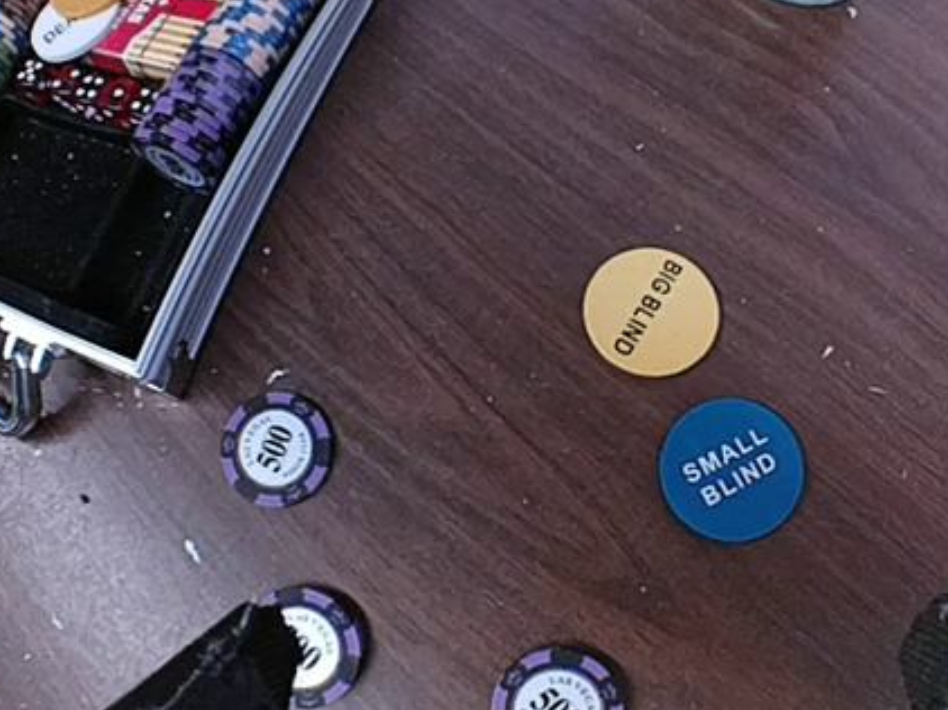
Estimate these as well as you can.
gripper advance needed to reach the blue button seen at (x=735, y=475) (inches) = 5.0
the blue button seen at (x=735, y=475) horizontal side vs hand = right
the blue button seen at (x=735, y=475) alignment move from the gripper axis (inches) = right by 1.8, then down by 3.1
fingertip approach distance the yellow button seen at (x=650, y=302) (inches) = 6.9
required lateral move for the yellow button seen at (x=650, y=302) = right
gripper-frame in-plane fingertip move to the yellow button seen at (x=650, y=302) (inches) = right by 0.8, then down by 1.5
